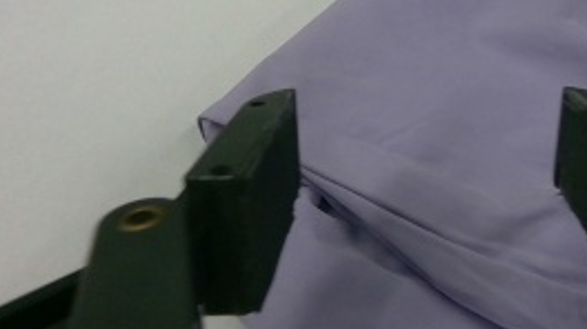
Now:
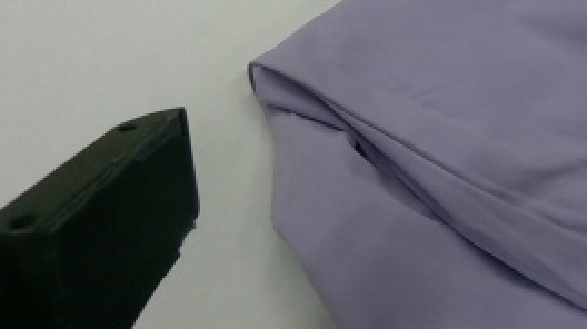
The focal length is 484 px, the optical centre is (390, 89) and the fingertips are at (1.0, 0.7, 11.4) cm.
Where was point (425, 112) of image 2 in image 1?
[391, 158]
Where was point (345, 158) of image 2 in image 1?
[309, 222]
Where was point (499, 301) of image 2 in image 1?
out of view
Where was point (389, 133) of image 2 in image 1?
[352, 188]
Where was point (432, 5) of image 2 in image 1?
[392, 32]
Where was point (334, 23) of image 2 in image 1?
[288, 61]
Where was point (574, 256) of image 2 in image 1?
[561, 308]
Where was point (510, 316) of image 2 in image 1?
out of view
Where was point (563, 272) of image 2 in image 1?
[551, 325]
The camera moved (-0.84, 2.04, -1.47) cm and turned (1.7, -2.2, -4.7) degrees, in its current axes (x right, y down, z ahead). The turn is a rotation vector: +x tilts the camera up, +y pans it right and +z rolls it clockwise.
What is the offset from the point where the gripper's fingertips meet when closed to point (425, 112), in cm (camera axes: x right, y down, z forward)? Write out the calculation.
Same point in image 1: (391, 158)
Lens distortion: small
Corrected for the turn = (391, 158) rotated by (-1.7, 2.2, 4.7) degrees = (403, 173)
Shift in y = 173 - 112 = 61 px
Pixels from centre = 173 - 89 = 84 px
Depth = (focal length · move down - pixels from centre · move ahead) / shift = (484 · 2.04 - 84 · (-1.47)) / 61 = (987.36 - (-123.48)) / 61 = 1110.84 / 61 = 18.2 cm
Right of the camera = (x - centre x) · depth / focal length = (425 - 390) · 18.2 / 484 = 1.3 cm
Down from the camera = (y - centre y) · depth / focal length = (112 - 89) · 18.2 / 484 = 0.9 cm
Offset = (right, down, depth) - fingertips = (1.3, 0.9, 18.2) - (1.0, 0.7, 11.4) = (0.3, 0.2, 6.8) cm
If I closed now, would that point be between the fingertips? no
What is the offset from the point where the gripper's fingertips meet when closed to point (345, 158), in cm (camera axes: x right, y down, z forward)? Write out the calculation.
Same point in image 1: (309, 222)
Lens distortion: small
Corrected for the turn = (309, 222) rotated by (-1.7, 2.2, 4.7) degrees = (316, 230)
Shift in y = 230 - 158 = 72 px
Pixels from centre = 230 - 89 = 141 px
Depth = (focal length · move down - pixels from centre · move ahead) / shift = (484 · 2.04 - 141 · (-1.47)) / 72 = (987.36 - (-207.27)) / 72 = 1194.63 / 72 = 16.6 cm
Right of the camera = (x - centre x) · depth / focal length = (345 - 390) · 16.6 / 484 = -1.5 cm
Down from the camera = (y - centre y) · depth / focal length = (158 - 89) · 16.6 / 484 = 2.4 cm
Offset = (right, down, depth) - fingertips = (-1.5, 2.4, 16.6) - (1.0, 0.7, 11.4) = (-2.5, 1.7, 5.2) cm
If I closed now, would that point be between the fingertips? no
